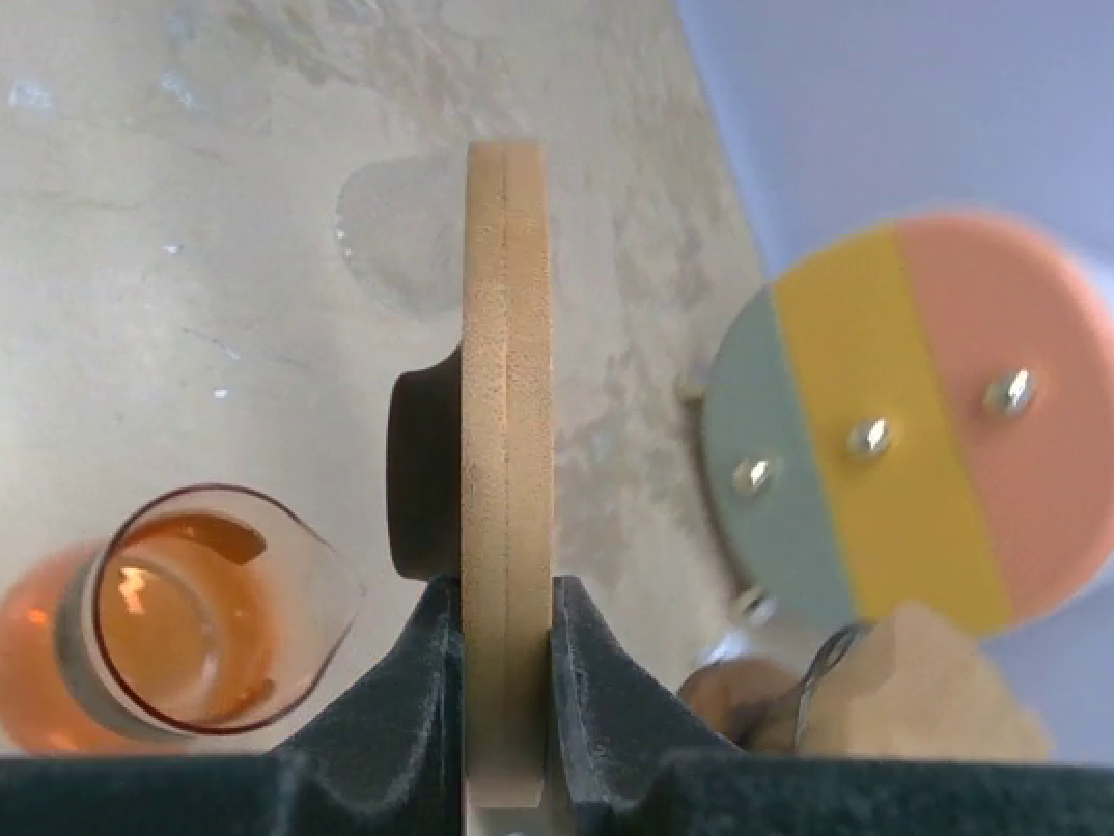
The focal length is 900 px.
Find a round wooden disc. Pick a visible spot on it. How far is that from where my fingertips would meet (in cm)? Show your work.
Where the fingertips would meet: pixel (507, 590), depth ~ 15.0 cm
Round wooden disc: pixel (509, 374), depth ~ 11.3 cm
Ahead = object depth - fingertip depth = 11.3 - 15.0 = -3.7 cm
Right of the fingertips ~ 0.1 cm
Down from the fingertips ~ -3.1 cm
Straight-line distance = sqrt(ahead**2 + right**2 + down**2) = sqrt((-3.7)**2 + 0.1**2 + (-3.1)**2) = 4.8 cm
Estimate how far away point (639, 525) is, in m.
0.555
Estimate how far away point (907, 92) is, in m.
0.642
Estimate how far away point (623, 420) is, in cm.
57.1
